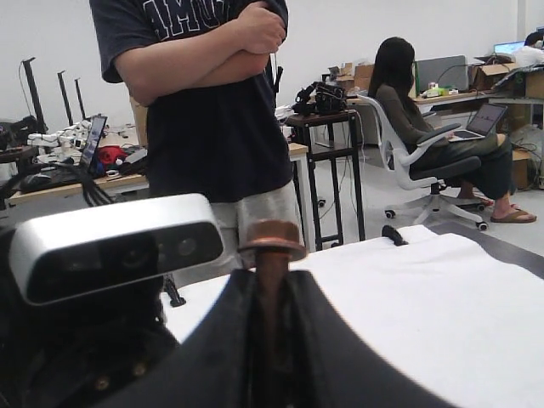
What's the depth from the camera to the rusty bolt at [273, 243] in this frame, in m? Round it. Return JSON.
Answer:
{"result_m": 0.11}
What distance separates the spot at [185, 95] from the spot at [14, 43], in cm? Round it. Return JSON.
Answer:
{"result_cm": 354}
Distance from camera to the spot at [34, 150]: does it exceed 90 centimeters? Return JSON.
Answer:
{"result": true}
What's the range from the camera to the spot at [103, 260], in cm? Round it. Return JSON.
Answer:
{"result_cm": 15}
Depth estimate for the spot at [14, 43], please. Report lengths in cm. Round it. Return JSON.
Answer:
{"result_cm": 366}
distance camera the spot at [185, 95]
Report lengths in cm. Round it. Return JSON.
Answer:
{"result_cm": 97}
